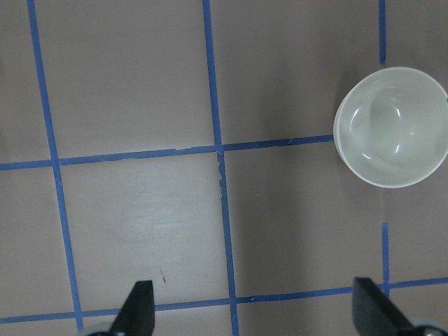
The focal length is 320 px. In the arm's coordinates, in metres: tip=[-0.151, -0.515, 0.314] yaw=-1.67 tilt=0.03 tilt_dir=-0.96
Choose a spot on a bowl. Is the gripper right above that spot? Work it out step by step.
Bowl: pixel (390, 126)
Going straight down, the gripper lands at: (230, 188)
Offset right in the image ≈ 0.230 m
Offset up in the image ≈ 0.085 m
Image right, in the arm's axes = (cos(yaw), sin(yaw)) = (cos(-1.67), sin(-1.67)) = (-0.099, -0.995)
Image up, in the arm's axes = (-sin(yaw), cos(yaw)) = (0.995, -0.099)
Move = offset right * image right + offset up * image up = 0.230 * (-0.099, -0.995) + 0.085 * (0.995, -0.099) = (0.062, -0.237) m
New position = tip + move = (-0.151, -0.515) + (0.062, -0.237) = (-0.089, -0.752) m
Length of the move = sqrt(0.062^2 + (-0.237)^2) = 0.245 m
Lined up (within 0.02 m)? 0.245 >= 0.02, so no
